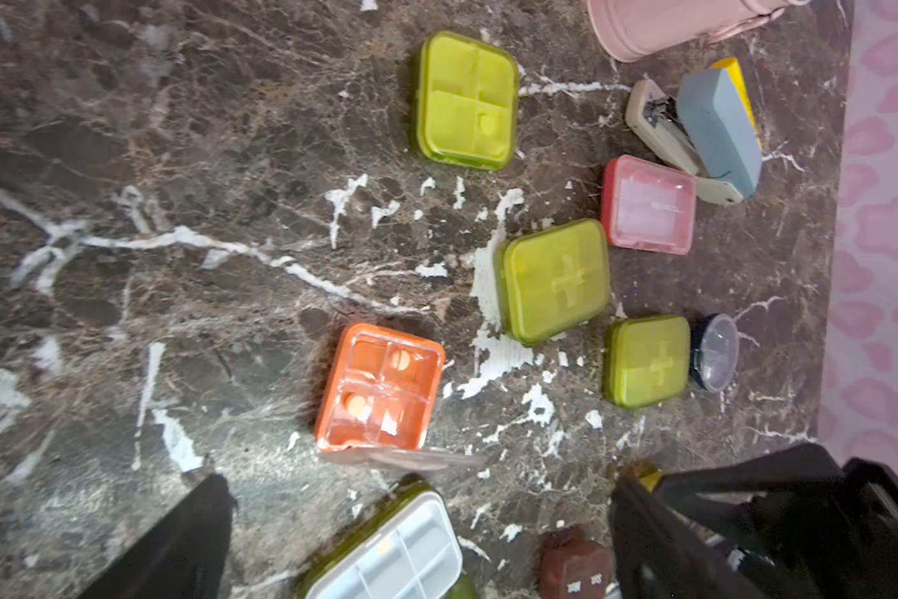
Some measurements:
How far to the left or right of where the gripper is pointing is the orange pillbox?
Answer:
Something like 20mm left.
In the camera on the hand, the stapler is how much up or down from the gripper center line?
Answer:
Around 21mm up, I think.
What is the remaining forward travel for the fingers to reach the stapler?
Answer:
Approx. 279mm.
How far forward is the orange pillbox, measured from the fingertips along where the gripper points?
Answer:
About 128mm.
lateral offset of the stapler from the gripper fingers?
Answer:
Close to 220mm right.
